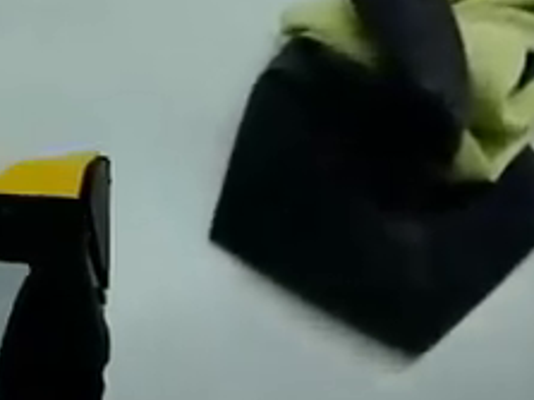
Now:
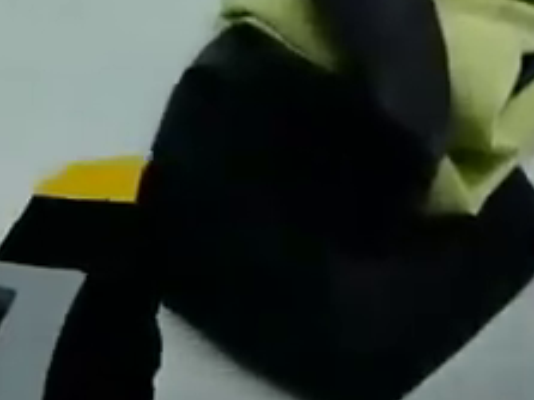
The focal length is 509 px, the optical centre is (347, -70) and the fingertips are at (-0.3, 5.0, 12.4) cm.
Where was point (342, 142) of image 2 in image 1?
[386, 124]
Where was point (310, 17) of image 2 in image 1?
[357, 30]
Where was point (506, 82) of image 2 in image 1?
[513, 75]
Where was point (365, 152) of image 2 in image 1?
[404, 130]
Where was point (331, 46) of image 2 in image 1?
[375, 52]
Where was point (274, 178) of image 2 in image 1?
[333, 155]
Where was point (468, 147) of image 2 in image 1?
[484, 126]
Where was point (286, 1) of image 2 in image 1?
[337, 17]
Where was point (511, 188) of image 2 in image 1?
[523, 161]
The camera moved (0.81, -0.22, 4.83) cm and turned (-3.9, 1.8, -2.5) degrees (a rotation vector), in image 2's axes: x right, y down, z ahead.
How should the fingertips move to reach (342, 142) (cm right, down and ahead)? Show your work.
Same point in image 1: (386, 124)
Lens distortion: large, but it has little effect on this depth
Without the rotation = (386, 124) rotated by (3.9, -1.8, 2.5) degrees = (362, 86)
Shift in y = 86 - 142 = -56 px
Pixels from centre = 86 - (-70) = 156 px
Depth = (focal length * move down - pixels from centre * move ahead) / shift = (509 * (-0.22) - 156 * 4.83) / (-56) = (-111.98 - 753.48) / (-56) = -865.46 / (-56) = 15.5 cm
Right of the camera ≈ -0.2 cm
Down from the camera ≈ 6.8 cm
From the fingertips = (right, down, depth) - fingertips = (-0.2, 6.8, 15.5) - (-0.3, 5.0, 12.4) = (0.1, 1.8, 3.1) cm
Between the fingers? no
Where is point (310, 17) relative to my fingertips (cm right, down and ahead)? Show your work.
Same point in image 1: (357, 30)
Lens distortion: too large to triangulate
Depth ≈ 18.1 cm
Right of the camera = (x - centre x) * depth / focal length = (310 - 347) * 18.1 / 509 = -1.3 cm
Down from the camera = (y - centre y) * depth / focal length = (17 - (-70)) * 18.1 / 509 = 3.1 cm
From the fingertips = (right, down, depth) - fingertips = (-1.3, 3.1, 18.1) - (-0.3, 5.0, 12.4) = (-1.0, -1.9, 5.7) cm
Between the fingers? no
